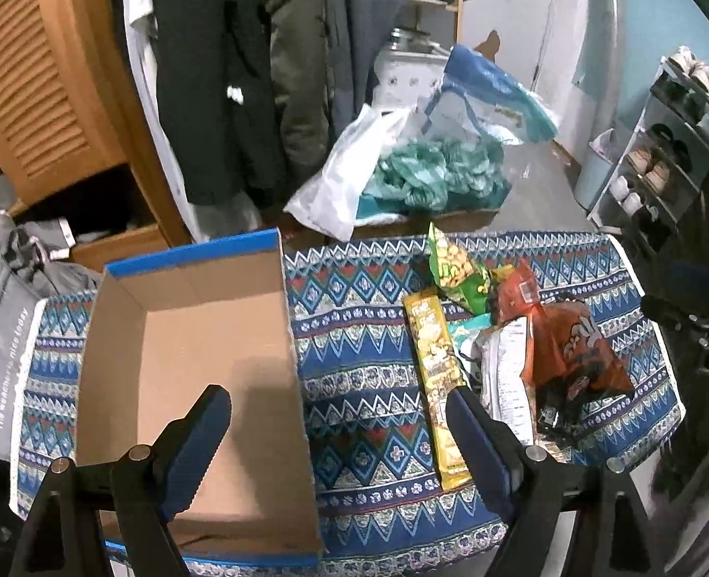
the empty cardboard box at pixel (196, 368) observed depth: 336 mm
camera range to point (233, 409): 312 mm
point (488, 117) distance to camera: 446 mm
point (596, 396) depth from viewpoint: 246 mm
line length point (360, 363) to the empty cardboard box at pixel (196, 368): 199 mm
camera-to-point (365, 405) distance: 306 mm
point (397, 393) depth from viewpoint: 321 mm
point (233, 409) to point (397, 393) dist: 183 mm
